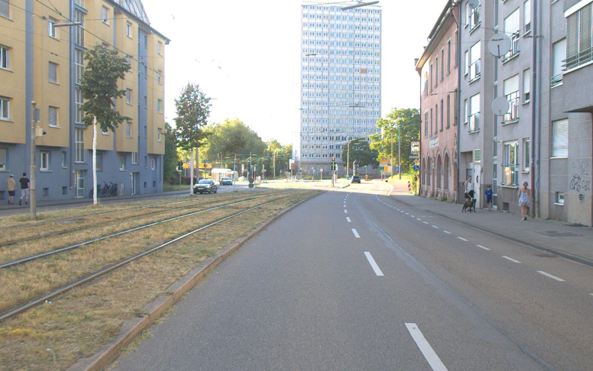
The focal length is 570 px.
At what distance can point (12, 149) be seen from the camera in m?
34.4

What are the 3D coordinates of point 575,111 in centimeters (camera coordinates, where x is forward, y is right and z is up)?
(1741, 859, 216)

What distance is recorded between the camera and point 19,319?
5353 mm

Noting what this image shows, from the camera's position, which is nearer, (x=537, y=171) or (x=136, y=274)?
(x=136, y=274)

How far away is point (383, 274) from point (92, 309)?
4.76m

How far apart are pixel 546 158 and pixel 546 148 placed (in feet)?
1.26

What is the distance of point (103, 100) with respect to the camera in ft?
85.3

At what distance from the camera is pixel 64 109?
39.3m

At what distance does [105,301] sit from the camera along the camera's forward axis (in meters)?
6.35

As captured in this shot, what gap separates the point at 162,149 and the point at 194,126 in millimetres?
18483

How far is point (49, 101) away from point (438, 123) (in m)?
27.8

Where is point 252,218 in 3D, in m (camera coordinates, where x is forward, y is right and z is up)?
(19.24, -1.47, -1.05)

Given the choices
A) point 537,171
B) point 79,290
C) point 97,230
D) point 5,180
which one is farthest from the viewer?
point 5,180

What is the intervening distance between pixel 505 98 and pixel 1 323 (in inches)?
925

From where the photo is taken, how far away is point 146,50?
55592 mm

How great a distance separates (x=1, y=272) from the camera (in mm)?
7763

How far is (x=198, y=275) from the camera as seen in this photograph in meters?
8.30

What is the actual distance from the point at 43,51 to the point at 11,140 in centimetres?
653

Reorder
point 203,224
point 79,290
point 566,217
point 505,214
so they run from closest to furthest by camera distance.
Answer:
point 79,290, point 203,224, point 566,217, point 505,214

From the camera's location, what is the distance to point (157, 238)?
491 inches

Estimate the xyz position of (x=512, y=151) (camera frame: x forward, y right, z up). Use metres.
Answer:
(25.89, 9.84, 1.47)

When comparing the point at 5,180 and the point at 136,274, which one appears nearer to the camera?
the point at 136,274

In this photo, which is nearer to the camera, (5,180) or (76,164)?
(5,180)
